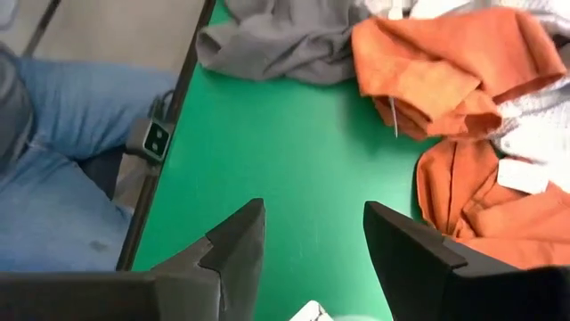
Query: Bucketing x into two bins where bin 0 is the right half, which does the part of the orange towel at pixel (454, 63) fall in, column 1 or column 0?
Result: Column 0
Query: A hand reaching in from which edge of the photo is more likely to knock the orange towel at pixel (454, 63), left or right?
Result: Right
